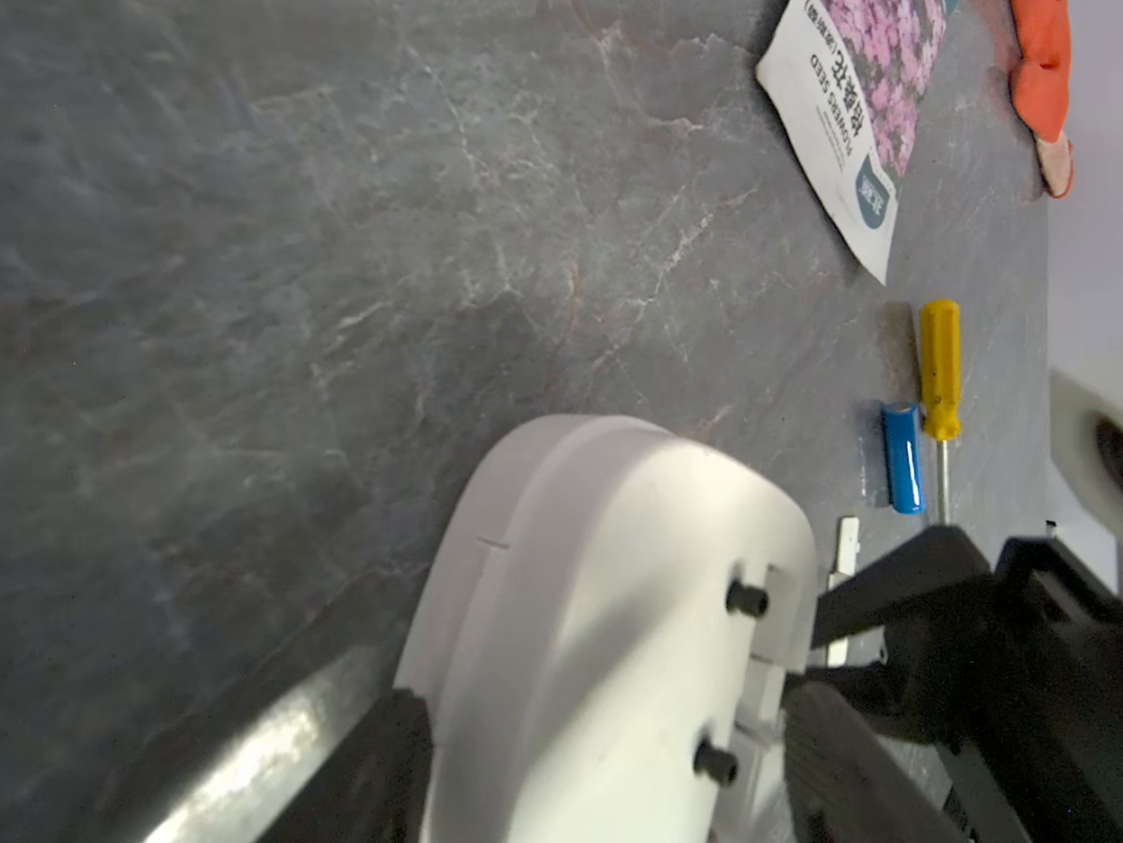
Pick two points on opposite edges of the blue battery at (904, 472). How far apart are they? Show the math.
Real span: about 4.8 cm
Edge pixels: (899, 408), (908, 514)
Apparent span = sqrt((908 - 899)^2 + (514 - 408)^2) = 106 px
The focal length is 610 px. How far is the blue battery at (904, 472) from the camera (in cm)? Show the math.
Depth = focal length * real span / apparent span = 610 * 4.8 / 106 = 27.6 cm
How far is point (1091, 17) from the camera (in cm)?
50.2
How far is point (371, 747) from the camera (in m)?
0.079
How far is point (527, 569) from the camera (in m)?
0.100
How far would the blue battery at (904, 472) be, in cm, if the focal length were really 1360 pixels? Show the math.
Depth = focal length * real span / apparent span = 1360 * 4.8 / 106 = 61.6 cm
